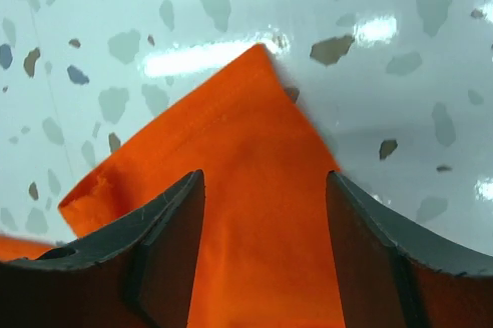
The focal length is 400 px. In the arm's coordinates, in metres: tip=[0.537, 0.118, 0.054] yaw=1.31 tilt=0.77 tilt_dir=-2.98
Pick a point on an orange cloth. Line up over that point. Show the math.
Orange cloth: at (265, 307)
Going straight down, the gripper lands at: (292, 160)
Offset right in the picture ~ -0.011 m
Offset up in the picture ~ -0.074 m
Picture right, in the arm's axes = (cos(yaw), sin(yaw)) = (cos(1.31), sin(1.31)) = (0.258, 0.966)
Picture up, in the arm's axes = (-sin(yaw), cos(yaw)) = (-0.966, 0.258)
Move = offset right * picture right + offset up * picture up = -0.011 * (0.258, 0.966) + (-0.074) * (-0.966, 0.258) = (0.069, -0.030) m
New position = tip + move = (0.537, 0.118) + (0.069, -0.030) = (0.606, 0.088) m
Distance to move = sqrt(0.069**2 + (-0.030)**2) = 0.075 m
Lined up before the move (within 0.02 m)? 0.075 >= 0.02, so no
